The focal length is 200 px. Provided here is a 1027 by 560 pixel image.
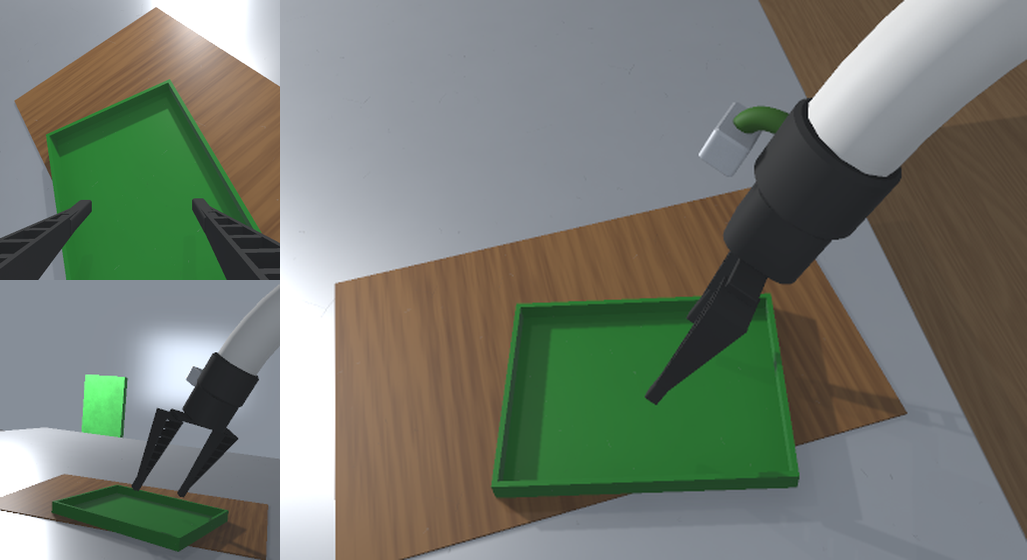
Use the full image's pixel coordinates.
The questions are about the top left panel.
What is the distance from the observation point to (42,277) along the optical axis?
0.199 m

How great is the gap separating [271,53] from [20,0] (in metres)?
0.524

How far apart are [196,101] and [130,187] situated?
0.420 feet

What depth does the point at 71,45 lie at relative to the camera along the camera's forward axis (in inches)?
13.66

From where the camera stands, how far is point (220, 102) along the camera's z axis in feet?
0.732

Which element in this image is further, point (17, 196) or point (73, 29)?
point (73, 29)

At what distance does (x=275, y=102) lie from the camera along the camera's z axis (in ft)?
0.670

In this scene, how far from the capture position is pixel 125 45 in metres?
0.309

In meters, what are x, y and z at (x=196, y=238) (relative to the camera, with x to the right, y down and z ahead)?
(0.052, 0.088, 0.170)

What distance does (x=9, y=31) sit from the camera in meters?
0.416

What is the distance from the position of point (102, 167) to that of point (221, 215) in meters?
0.143

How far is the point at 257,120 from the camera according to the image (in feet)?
0.662

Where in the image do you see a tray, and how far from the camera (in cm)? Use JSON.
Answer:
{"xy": [141, 190], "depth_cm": 20.2}

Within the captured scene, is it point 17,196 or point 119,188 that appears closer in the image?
point 119,188

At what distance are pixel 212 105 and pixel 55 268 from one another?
0.775ft

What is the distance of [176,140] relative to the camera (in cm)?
21.5

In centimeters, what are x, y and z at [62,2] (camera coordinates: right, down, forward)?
(-15.2, -27.8, 41.6)

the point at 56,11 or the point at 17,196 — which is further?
the point at 56,11
